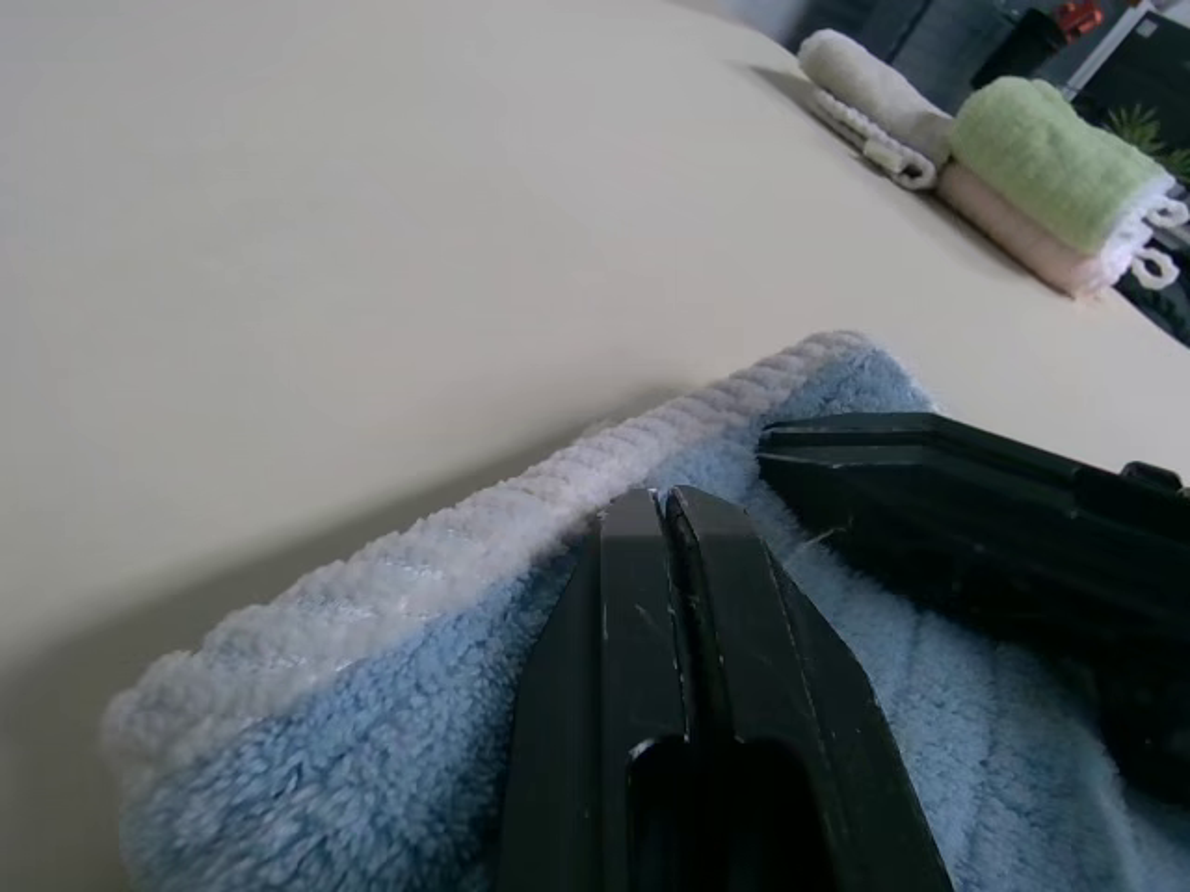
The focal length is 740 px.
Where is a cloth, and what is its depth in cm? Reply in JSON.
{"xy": [1060, 168], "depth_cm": 42.9}
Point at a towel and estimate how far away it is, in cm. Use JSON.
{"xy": [320, 751], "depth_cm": 6.2}
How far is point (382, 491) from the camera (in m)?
0.111
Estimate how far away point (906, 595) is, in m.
0.123
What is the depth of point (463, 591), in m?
0.080
